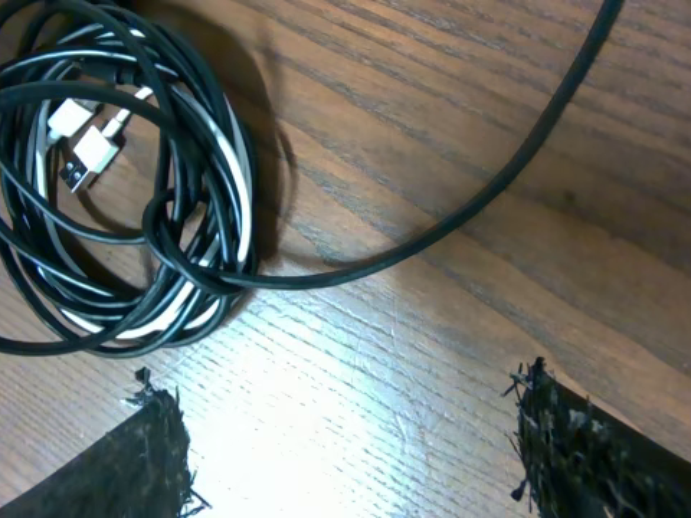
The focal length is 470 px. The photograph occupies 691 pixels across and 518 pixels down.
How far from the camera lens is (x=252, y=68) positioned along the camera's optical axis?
171 mm

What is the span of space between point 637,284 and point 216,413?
0.153 metres

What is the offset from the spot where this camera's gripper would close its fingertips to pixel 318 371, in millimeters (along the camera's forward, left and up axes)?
(74, 8, -6)

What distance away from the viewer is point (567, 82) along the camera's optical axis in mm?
144

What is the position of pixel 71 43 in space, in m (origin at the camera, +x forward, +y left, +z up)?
(0.175, 0.105, 0.082)

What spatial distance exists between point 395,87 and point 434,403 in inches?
4.27

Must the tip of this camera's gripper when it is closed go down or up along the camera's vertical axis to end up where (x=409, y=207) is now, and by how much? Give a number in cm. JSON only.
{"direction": "up", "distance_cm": 5.2}

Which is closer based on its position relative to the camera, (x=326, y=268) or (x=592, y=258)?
(x=592, y=258)

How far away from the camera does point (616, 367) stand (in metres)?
0.145

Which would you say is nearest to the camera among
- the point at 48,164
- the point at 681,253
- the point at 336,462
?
the point at 681,253

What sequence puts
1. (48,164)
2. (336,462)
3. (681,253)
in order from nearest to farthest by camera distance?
(681,253) < (336,462) < (48,164)

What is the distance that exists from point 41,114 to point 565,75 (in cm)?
19.3

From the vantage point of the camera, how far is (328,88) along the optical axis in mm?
164

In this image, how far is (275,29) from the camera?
16.8 centimetres

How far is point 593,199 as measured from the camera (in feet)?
0.473

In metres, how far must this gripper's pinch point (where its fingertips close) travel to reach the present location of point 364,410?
0.074

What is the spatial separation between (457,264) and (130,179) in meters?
0.131

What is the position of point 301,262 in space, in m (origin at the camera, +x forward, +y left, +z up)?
(0.169, 0.016, -0.001)

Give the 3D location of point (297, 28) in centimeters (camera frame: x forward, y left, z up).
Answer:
(16.6, 1.7, 8.3)

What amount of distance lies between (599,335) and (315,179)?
0.347ft

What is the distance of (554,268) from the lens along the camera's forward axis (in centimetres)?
14.8

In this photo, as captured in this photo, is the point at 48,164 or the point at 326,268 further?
the point at 48,164

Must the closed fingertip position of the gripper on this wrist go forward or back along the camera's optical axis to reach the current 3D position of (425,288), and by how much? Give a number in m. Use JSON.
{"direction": "forward", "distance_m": 0.064}

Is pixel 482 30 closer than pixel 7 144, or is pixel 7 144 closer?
pixel 482 30

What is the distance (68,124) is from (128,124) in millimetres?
25

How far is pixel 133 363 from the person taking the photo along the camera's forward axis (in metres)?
0.189

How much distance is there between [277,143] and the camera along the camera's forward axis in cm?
16.9
